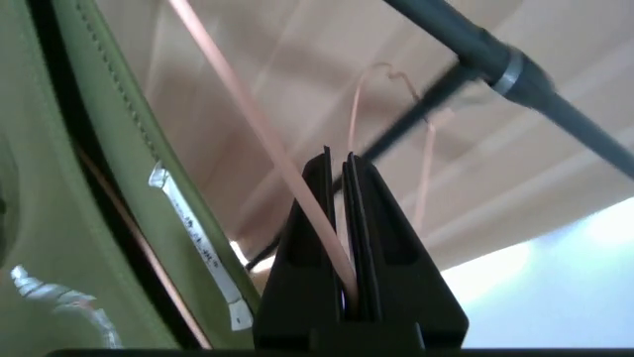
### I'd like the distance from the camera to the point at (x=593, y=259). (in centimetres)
79.9cm

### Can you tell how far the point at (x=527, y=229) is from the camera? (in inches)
35.5in

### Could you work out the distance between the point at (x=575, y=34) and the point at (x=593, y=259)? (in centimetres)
57.5cm

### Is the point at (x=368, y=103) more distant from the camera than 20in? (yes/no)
yes

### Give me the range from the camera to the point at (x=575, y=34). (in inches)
21.7in

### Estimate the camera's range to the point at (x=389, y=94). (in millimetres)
686mm

